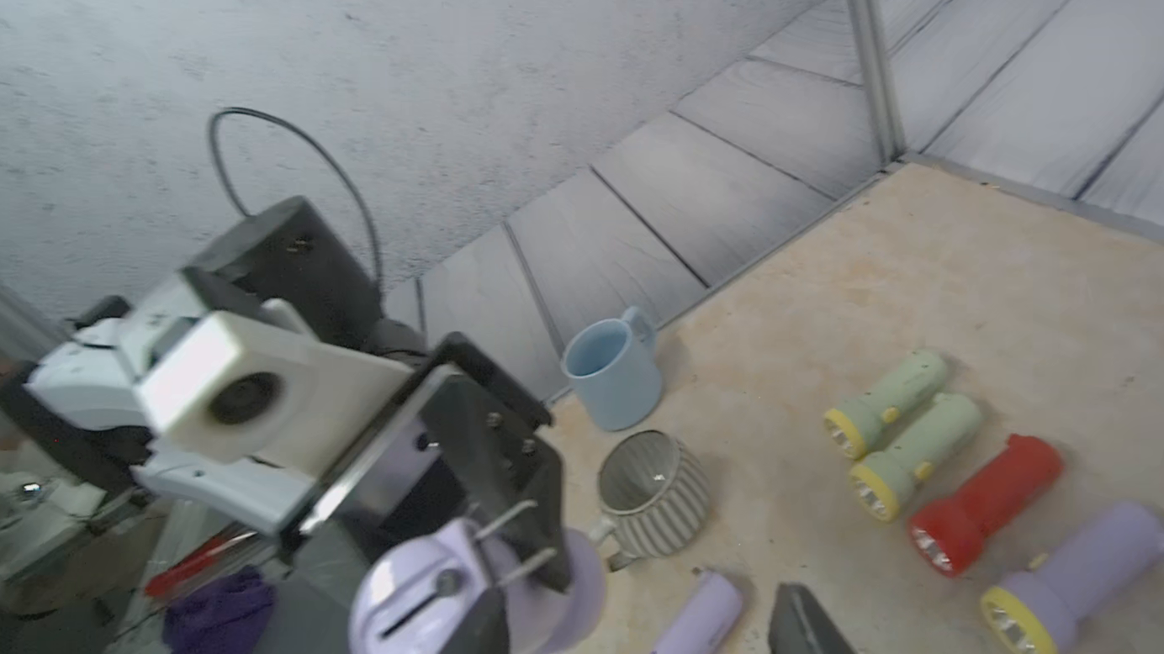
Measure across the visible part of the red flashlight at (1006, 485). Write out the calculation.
Actual size ≈ 12.3 cm
Edges: (923, 556), (1052, 448)
Apparent size = √((1052 - 923)² + (556 - 448)²) = 168 px
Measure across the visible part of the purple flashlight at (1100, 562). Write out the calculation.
Actual size ≈ 12.1 cm
Edges: (1002, 640), (1156, 518)
Apparent size = √((1156 - 1002)² + (640 - 518)²) = 196 px
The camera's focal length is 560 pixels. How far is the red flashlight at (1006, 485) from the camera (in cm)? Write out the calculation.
Depth = focal length × actual size / apparent size = 560 × 12.3 / 168 = 41.0 cm
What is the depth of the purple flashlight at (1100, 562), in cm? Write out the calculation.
Depth = focal length × actual size / apparent size = 560 × 12.1 / 196 = 34.6 cm
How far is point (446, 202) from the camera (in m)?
0.70
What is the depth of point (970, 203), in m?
0.69
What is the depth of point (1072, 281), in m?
0.55
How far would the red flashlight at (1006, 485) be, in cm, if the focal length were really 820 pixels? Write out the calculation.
Depth = focal length × actual size / apparent size = 820 × 12.3 / 168 = 60.0 cm
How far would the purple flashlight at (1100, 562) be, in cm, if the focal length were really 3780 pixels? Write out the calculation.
Depth = focal length × actual size / apparent size = 3780 × 12.1 / 196 = 233.4 cm
